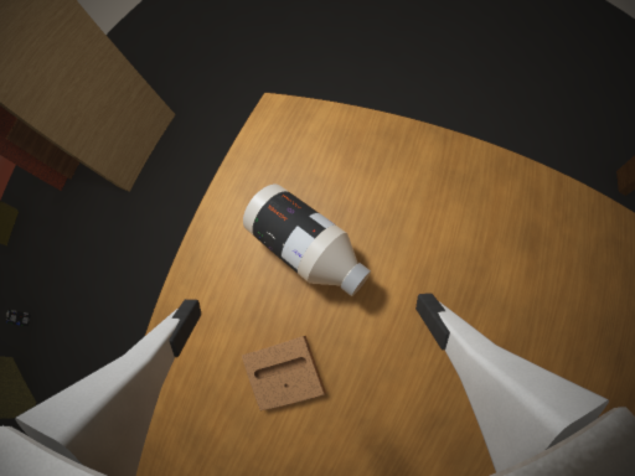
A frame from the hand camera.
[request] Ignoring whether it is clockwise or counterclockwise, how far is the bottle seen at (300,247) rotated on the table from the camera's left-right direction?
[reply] 40 degrees
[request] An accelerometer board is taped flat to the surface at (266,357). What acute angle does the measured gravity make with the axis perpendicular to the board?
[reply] 0 degrees
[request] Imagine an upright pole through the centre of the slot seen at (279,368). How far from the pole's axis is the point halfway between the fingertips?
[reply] 9 cm
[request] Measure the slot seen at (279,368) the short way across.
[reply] 1 cm
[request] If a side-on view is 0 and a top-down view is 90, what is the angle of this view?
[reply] 70 degrees
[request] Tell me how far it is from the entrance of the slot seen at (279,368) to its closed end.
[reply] 1 cm
